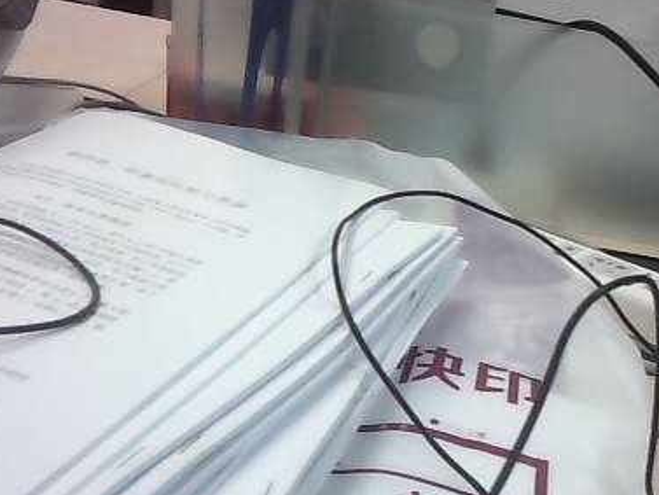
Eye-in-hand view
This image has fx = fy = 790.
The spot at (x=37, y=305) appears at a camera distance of 31 centimetres.
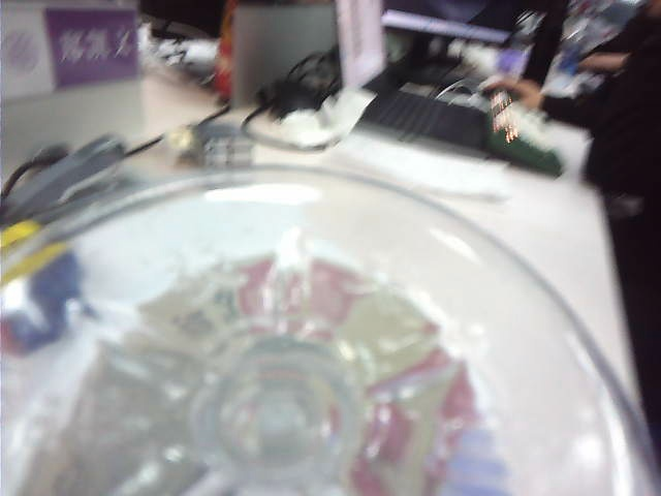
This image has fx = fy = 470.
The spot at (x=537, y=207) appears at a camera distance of 66 centimetres.
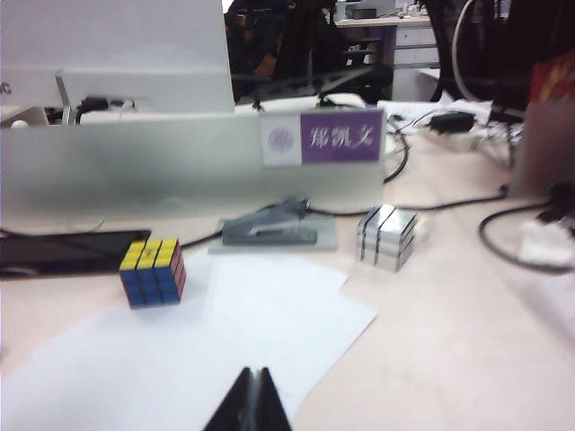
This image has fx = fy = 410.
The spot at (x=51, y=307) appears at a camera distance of 49 centimetres.
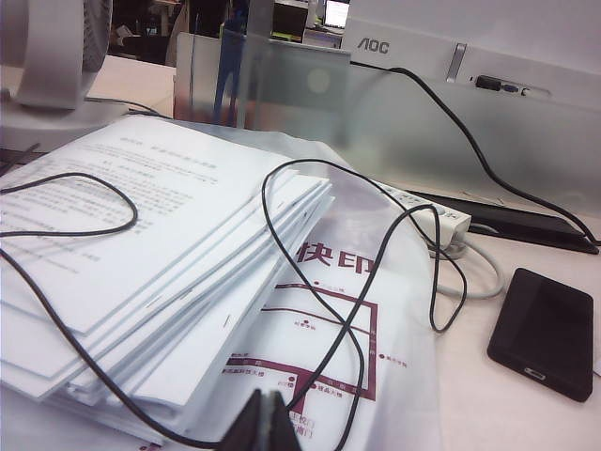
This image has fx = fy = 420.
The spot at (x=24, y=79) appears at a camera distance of 49 centimetres.
